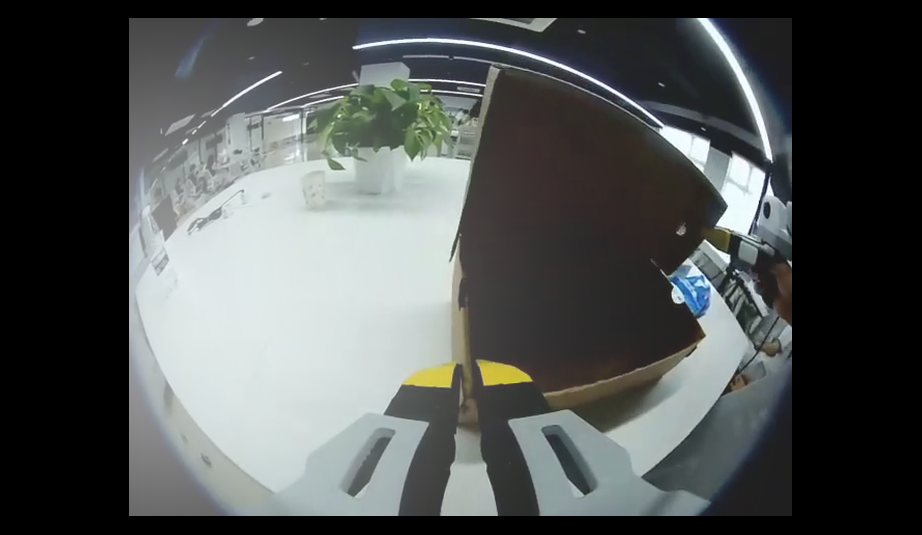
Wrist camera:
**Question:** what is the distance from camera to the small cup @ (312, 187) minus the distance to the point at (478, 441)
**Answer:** 25.6cm

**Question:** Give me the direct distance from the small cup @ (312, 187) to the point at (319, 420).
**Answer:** 47.8cm

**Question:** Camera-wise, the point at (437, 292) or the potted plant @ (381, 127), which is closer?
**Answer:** the point at (437, 292)

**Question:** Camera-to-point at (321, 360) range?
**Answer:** 16.9cm

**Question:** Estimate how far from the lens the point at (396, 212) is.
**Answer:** 44.0cm

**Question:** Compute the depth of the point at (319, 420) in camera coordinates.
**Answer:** 12.2cm

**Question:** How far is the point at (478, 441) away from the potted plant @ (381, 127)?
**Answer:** 53.2cm

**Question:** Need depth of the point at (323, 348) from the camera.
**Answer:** 18.1cm

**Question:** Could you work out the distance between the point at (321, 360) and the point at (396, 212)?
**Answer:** 34.1cm

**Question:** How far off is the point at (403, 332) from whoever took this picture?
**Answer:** 21.8cm

